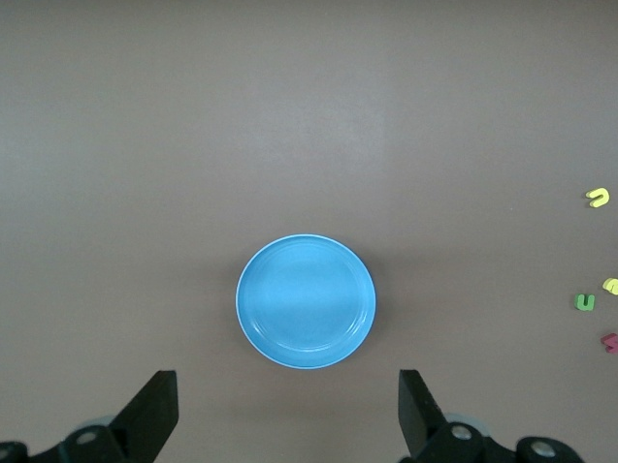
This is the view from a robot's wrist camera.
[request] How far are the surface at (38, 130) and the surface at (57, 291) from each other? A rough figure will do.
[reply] The surface at (57, 291) lies at a distance from the surface at (38, 130) of about 0.24 m.
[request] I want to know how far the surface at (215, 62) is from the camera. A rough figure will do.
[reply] The z-distance from the camera to the surface at (215, 62) is 0.52 m.
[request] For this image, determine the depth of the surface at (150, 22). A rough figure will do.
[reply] The surface at (150, 22) sits 0.51 m from the camera.
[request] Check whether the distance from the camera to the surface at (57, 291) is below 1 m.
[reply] Yes
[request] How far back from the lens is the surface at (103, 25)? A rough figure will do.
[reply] The range from the camera to the surface at (103, 25) is 0.52 m.
